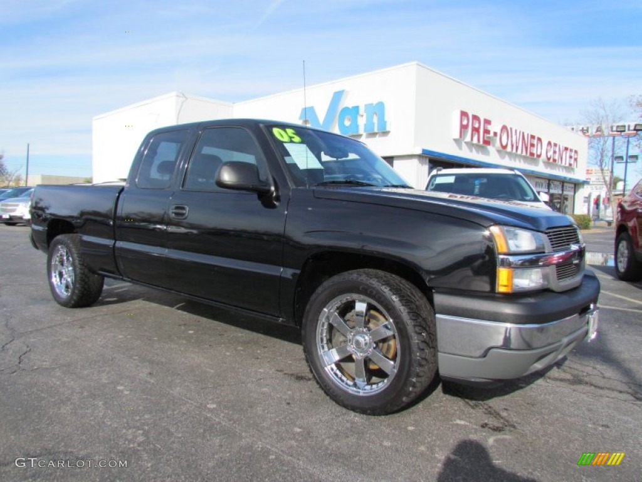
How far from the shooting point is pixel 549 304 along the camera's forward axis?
98.3 inches

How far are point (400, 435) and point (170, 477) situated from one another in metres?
1.20

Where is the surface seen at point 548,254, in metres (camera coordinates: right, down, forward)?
(1.25, 0.07, 2.62)

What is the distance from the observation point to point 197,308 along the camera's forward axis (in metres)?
5.28

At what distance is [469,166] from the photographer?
67.2 ft

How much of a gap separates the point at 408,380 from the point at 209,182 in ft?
7.21

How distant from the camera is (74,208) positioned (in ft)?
16.4

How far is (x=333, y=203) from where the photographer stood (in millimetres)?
2990

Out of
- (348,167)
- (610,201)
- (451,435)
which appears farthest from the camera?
(610,201)

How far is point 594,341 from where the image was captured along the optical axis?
435 cm

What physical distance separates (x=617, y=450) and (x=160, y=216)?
11.5 ft

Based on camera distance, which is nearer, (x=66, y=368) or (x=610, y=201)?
(x=66, y=368)

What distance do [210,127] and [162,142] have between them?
66 cm

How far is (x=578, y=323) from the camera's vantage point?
2734mm

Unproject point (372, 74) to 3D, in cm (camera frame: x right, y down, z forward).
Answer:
(190, -610, 1766)

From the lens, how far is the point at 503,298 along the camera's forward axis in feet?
7.97

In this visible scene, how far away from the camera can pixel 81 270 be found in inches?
197

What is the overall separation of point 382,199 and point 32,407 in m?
2.43

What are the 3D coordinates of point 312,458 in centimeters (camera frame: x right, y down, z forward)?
(-4, 108, 238)

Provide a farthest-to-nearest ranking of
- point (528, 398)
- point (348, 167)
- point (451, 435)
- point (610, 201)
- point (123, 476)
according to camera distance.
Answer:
1. point (610, 201)
2. point (348, 167)
3. point (528, 398)
4. point (451, 435)
5. point (123, 476)

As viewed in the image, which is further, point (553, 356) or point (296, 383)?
point (296, 383)

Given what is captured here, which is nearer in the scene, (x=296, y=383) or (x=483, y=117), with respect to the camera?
(x=296, y=383)

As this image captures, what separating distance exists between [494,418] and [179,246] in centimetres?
257
